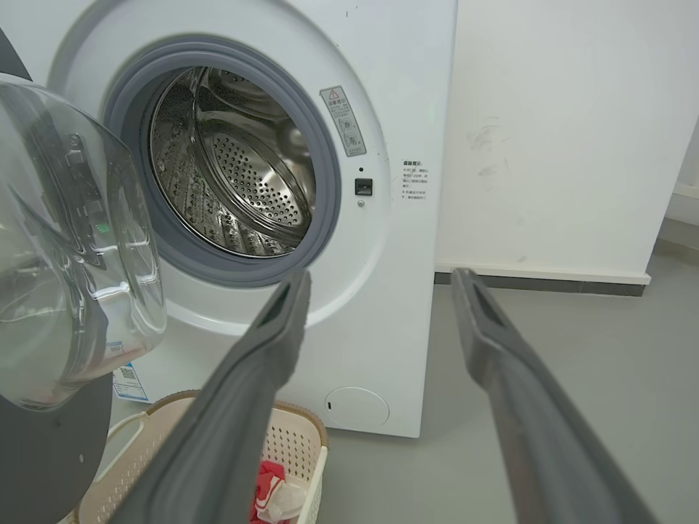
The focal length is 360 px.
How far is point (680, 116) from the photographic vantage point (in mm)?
814

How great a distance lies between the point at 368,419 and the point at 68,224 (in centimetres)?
53.2

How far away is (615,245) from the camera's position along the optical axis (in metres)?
0.990

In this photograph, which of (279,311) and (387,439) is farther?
(387,439)

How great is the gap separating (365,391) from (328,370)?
74 mm

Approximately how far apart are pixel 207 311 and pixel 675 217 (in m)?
1.691

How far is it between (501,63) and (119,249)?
90.8 centimetres

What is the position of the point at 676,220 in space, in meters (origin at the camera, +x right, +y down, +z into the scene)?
(1.313, -0.166, 1.337)

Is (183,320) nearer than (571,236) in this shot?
Yes

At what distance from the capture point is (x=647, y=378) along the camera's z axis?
76.8 centimetres

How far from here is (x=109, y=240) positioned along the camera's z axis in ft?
1.051

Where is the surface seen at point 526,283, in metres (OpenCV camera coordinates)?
(0.553, 0.067, 1.094)

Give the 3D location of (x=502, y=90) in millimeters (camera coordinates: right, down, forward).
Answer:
(382, -432, 875)

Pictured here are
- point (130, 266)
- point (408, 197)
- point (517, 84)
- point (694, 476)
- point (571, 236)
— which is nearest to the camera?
point (130, 266)

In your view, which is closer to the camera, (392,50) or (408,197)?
(392,50)

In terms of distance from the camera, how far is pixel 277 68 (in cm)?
42.3

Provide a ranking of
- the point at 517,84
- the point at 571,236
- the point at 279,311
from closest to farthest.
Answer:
the point at 279,311, the point at 517,84, the point at 571,236

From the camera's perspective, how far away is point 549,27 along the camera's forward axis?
0.793m

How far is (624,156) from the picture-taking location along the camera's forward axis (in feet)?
2.897

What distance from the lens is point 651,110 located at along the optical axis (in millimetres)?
823

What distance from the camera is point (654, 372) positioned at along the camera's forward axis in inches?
30.76

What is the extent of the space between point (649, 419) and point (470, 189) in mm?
674

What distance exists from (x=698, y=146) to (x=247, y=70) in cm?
155.2
